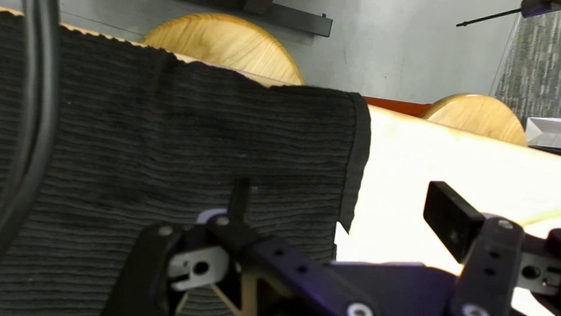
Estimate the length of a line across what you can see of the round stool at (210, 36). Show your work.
Actual size ≈ 21.9 cm
Edges: (161, 24), (291, 57)
Apparent size = √((291 - 161)² + (57 - 24)²) = 134 px
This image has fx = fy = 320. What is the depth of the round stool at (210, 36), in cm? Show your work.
Distance = focal length · actual size / apparent size = 320 · 21.9 / 134 = 52.3 cm
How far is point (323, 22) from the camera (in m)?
1.178
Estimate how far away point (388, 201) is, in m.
0.287
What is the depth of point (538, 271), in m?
0.113
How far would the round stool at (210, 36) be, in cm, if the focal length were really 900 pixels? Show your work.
Distance = focal length · actual size / apparent size = 900 · 21.9 / 134 = 147.1 cm
